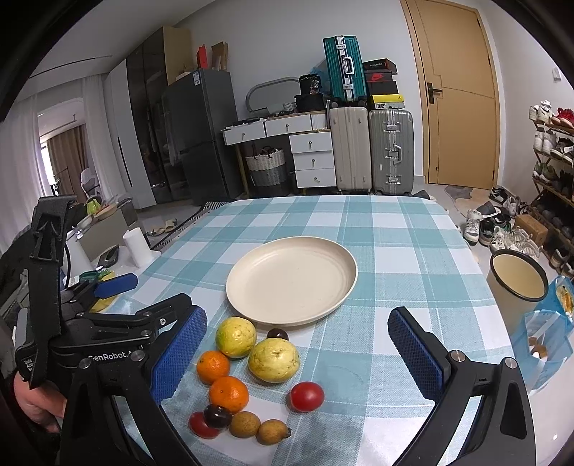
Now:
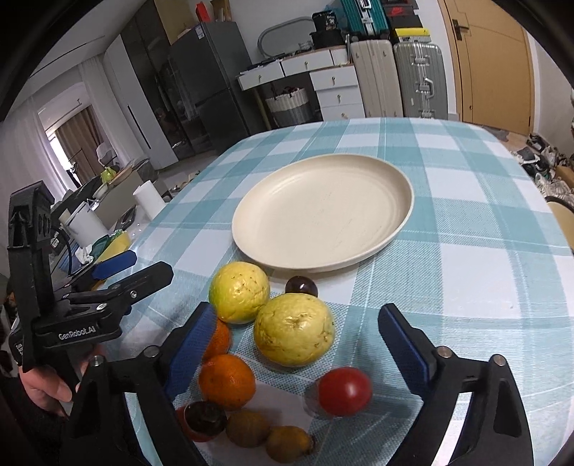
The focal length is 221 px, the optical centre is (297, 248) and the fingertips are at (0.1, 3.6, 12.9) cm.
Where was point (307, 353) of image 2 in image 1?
[284, 372]
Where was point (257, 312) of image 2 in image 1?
[249, 350]
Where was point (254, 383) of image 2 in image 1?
[248, 394]
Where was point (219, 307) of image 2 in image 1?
[225, 345]
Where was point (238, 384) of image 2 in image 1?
[238, 394]
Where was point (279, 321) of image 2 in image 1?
[267, 352]
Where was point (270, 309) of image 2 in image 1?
[261, 347]
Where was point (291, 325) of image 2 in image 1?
[274, 355]
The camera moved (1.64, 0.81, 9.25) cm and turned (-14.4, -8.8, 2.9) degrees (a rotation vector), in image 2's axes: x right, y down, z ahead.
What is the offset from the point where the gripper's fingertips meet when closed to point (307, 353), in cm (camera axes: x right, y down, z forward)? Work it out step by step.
In image 1: (284, 372)
Lens distortion: too large to triangulate
Depth ≈ 11.2 cm
Right of the camera ≈ 0.6 cm
Down from the camera ≈ 5.8 cm
From the fingertips = (right, down, depth) − fingertips = (0.6, 5.8, 11.2) − (0.1, 3.6, 12.9) = (0.5, 2.2, -1.7) cm
Between the fingers? maybe
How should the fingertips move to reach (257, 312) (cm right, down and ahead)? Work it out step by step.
In image 1: (249, 350)
Lens distortion: too large to triangulate
Depth ≈ 15.2 cm
Right of the camera ≈ -2.9 cm
Down from the camera ≈ 4.6 cm
From the fingertips = (right, down, depth) − fingertips = (-2.9, 4.6, 15.2) − (0.1, 3.6, 12.9) = (-3.0, 1.0, 2.3) cm
Between the fingers? no
